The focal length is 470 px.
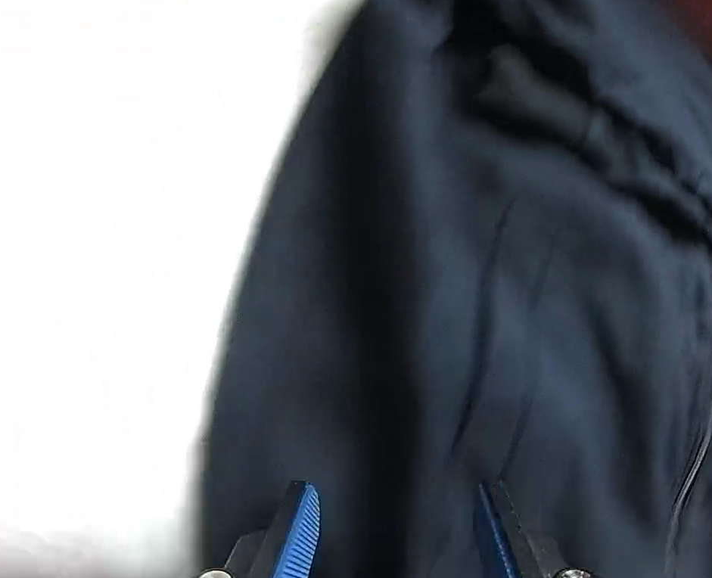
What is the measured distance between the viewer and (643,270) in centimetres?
16.8

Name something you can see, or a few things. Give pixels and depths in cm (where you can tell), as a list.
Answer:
- white bed cover (41, 181)
- large dark navy pinstriped garment (533, 302): 15.9 cm

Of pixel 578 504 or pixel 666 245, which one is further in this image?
pixel 666 245

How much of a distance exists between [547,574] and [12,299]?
0.168 metres

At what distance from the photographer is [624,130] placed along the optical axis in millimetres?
176

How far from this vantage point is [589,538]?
0.480ft

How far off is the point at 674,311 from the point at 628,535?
0.103 meters

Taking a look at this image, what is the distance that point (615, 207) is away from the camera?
6.64 inches

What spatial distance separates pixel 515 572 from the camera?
0.067 metres

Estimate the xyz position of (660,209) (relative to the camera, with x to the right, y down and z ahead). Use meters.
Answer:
(0.137, -0.043, 0.179)

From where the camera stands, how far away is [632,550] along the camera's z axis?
0.152 m

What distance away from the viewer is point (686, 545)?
0.169 metres

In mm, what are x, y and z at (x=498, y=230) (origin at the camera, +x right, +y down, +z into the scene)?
(50, -22, 161)

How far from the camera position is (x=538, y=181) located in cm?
16.4

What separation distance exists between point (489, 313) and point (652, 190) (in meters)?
0.105

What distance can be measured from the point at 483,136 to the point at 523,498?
0.135m
